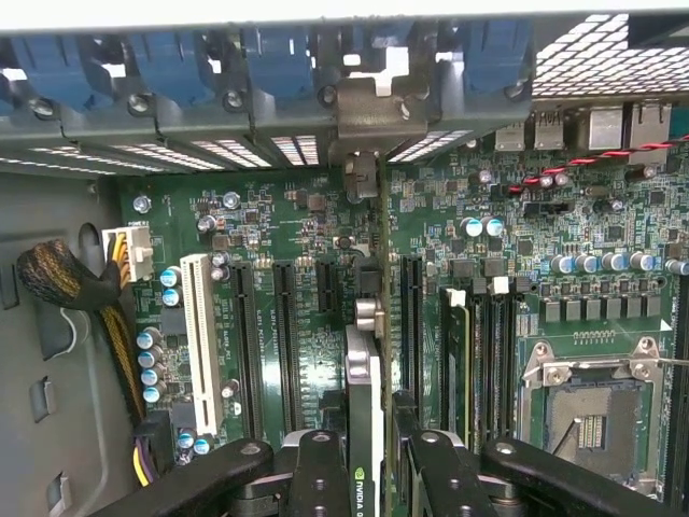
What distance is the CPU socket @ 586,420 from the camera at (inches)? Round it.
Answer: 9 inches
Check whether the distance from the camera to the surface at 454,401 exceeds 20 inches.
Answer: no
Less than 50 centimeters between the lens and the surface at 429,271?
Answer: yes
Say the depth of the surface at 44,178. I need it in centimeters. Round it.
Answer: 16 centimeters
